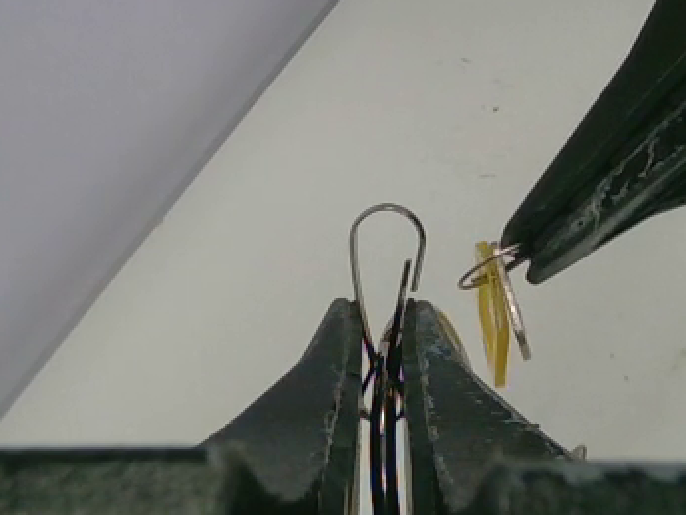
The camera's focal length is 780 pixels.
(1) Give me the range from the camera to the surface at x=301, y=215. Roughly is fine.
Solution: 64 cm.
(2) Is the surface at x=466, y=154 out past 100 cm from the camera? (yes/no)
Solution: No.
(3) Now find how far the surface at x=72, y=72 is from the surface at x=448, y=199. Roughly is fine.
Solution: 33 cm.
(4) Checking: how far is the surface at x=72, y=72 from my camera right now? Roughly is fine.
Solution: 66 cm.
